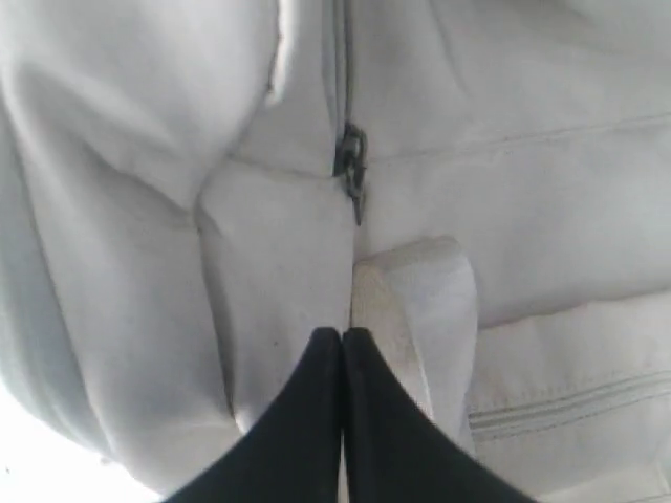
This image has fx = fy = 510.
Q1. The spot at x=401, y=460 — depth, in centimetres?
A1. 6.8cm.

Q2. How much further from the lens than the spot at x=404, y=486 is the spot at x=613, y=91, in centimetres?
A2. 15.8cm.

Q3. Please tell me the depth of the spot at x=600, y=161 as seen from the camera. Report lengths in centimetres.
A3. 22.6cm.

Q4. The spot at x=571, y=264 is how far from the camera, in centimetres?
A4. 23.3cm.

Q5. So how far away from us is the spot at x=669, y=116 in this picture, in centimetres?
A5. 22.6cm.

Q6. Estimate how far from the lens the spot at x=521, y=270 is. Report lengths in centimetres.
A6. 22.9cm.

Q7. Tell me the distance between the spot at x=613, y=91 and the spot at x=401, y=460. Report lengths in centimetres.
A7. 20.7cm.

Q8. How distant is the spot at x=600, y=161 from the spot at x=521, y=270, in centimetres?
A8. 5.8cm.

